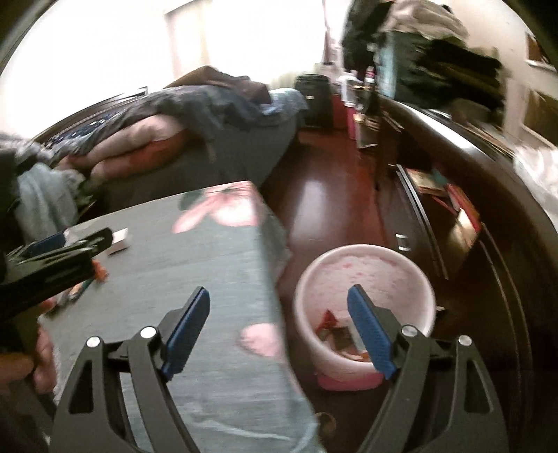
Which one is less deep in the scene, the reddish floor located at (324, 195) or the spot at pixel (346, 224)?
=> spot at pixel (346, 224)
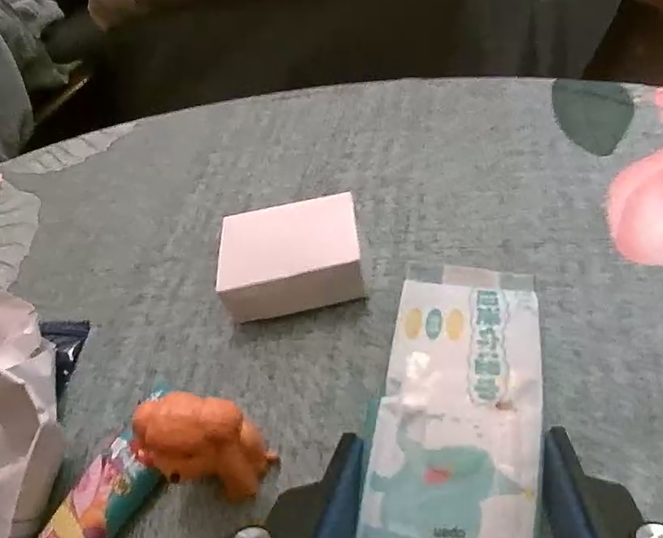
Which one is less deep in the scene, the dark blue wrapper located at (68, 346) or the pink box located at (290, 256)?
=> pink box
